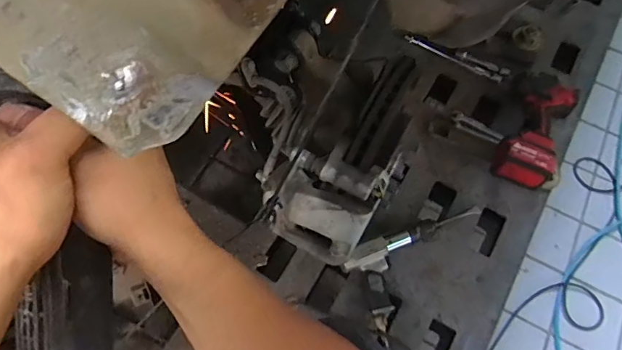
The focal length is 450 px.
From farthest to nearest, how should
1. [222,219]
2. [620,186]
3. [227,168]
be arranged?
1. [620,186]
2. [227,168]
3. [222,219]

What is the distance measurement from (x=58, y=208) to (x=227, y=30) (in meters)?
0.19

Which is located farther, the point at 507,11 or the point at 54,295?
the point at 507,11

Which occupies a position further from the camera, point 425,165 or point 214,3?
point 425,165

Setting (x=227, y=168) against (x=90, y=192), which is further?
(x=227, y=168)

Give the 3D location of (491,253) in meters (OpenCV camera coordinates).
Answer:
(0.423, 0.183, 1.047)

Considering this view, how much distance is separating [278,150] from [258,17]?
19.03 inches

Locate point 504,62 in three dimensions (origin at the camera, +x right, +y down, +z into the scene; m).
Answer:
(0.529, -0.309, 1.218)

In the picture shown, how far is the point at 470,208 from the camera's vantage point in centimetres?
107.1

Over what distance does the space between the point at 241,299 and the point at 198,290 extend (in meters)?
0.03

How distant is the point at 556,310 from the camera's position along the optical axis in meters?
1.60

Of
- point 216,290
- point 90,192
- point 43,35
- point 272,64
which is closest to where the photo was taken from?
point 43,35

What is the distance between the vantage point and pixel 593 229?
5.834 ft

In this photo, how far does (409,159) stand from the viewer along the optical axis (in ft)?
3.61

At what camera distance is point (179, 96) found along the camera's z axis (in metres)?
0.11

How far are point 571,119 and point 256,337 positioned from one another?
3.876 feet

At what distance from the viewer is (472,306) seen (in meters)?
0.96

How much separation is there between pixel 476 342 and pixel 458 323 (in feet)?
0.16

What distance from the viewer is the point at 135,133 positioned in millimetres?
103

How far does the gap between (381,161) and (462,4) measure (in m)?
0.31

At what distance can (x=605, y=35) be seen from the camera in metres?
1.41

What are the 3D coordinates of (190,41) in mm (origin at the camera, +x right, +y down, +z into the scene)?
(-29, -32, 109)

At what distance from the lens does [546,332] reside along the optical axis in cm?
154.9
